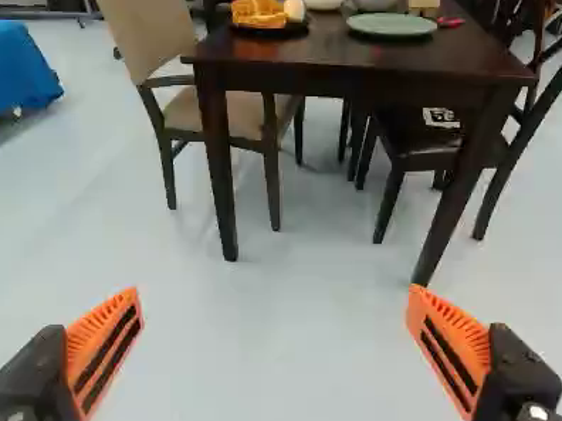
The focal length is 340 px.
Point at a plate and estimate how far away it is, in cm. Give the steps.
Position in the image: (385, 24)
Opposite edges: (348, 25), (436, 25)
Span in the image = 436 - 348 = 88 px
True span: about 25.3 cm
Depth = focal length * true span / span in the image = 340 * 25.3 / 88 = 97.8 cm
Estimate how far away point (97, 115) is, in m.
2.191
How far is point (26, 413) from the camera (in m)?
0.103
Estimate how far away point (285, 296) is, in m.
1.129
